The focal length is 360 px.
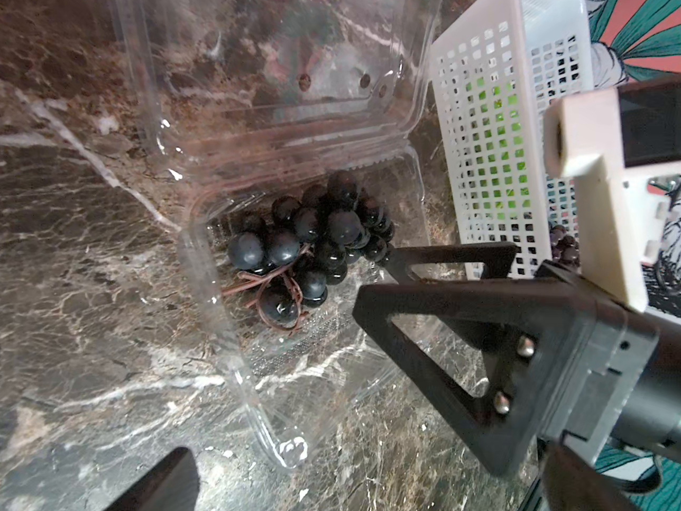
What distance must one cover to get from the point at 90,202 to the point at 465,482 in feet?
1.430

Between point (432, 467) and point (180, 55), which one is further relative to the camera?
point (432, 467)

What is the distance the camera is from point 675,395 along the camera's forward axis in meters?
0.119

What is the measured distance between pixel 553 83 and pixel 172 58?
47.1 cm

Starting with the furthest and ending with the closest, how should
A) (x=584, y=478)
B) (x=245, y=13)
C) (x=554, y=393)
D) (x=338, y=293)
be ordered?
(x=338, y=293) → (x=245, y=13) → (x=554, y=393) → (x=584, y=478)

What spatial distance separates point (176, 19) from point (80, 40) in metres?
0.049

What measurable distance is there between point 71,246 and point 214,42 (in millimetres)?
128

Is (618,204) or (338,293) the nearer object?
(618,204)

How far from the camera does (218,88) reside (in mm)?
212

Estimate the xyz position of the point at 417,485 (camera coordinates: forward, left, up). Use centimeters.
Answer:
(33.5, -7.6, -20.8)

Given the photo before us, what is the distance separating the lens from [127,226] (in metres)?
0.179

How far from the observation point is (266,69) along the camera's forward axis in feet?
0.770

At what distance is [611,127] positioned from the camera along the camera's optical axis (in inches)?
4.98

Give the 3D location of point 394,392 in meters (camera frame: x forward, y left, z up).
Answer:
(0.315, -0.050, -0.115)

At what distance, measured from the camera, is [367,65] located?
30.2cm

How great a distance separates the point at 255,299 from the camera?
22.2 cm

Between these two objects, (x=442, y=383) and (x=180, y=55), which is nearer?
(x=442, y=383)

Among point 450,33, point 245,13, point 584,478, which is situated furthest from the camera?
point 450,33

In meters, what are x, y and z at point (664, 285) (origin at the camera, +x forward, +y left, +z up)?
(0.484, -0.476, -0.042)

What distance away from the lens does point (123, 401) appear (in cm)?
17.6

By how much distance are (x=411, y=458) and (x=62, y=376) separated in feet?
0.929

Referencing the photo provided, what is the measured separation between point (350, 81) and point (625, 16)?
19.26 inches

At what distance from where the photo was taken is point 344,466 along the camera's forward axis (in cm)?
27.1
